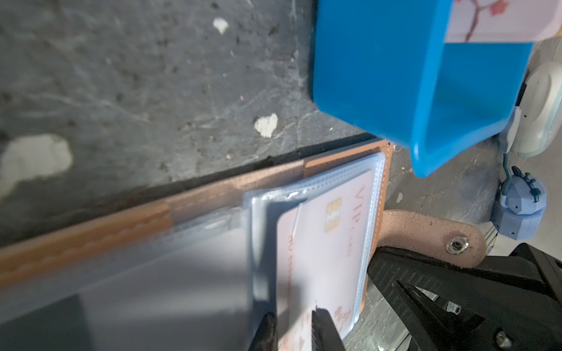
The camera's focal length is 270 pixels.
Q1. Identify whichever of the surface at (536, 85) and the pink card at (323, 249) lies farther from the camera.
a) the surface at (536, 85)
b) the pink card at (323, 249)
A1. a

